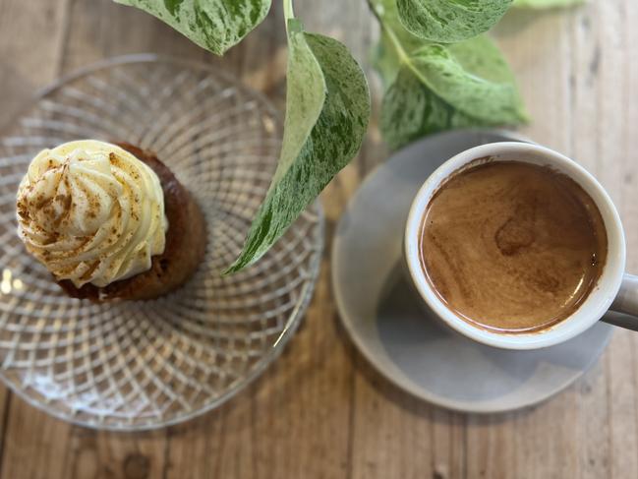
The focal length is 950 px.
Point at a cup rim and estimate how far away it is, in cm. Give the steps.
Location: (593, 299)
Endpoints: (414, 199), (616, 293)
Size in the image = sqrt((616 - 414)**2 + (293 - 199)**2) = 223 px
Actual size ~ 9.4 cm
Depth = focal length * actual size / size in the image = 950 * 9.4 / 223 = 40.0 cm
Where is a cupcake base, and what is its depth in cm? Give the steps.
Location: (174, 251)
Endpoints: (129, 298), (188, 192)
Size in the image = sqrt((188 - 129)**2 + (298 - 192)**2) = 121 px
Actual size ~ 5.7 cm
Depth = focal length * actual size / size in the image = 950 * 5.7 / 121 = 44.8 cm
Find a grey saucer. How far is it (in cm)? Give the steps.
Location: (403, 314)
Endpoints: (356, 194), (509, 408)
Size in the image = sqrt((509 - 356)**2 + (408 - 194)**2) = 263 px
Actual size ~ 12.8 cm
Depth = focal length * actual size / size in the image = 950 * 12.8 / 263 = 46.2 cm
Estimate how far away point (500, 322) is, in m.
0.411
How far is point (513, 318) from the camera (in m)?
0.412
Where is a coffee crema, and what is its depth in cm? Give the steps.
Location: (512, 246)
Endpoints: (422, 226), (605, 262)
Size in the image = sqrt((605 - 422)**2 + (262 - 226)**2) = 187 px
Actual size ~ 8.2 cm
Depth = focal length * actual size / size in the image = 950 * 8.2 / 187 = 41.7 cm
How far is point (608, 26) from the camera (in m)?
0.510
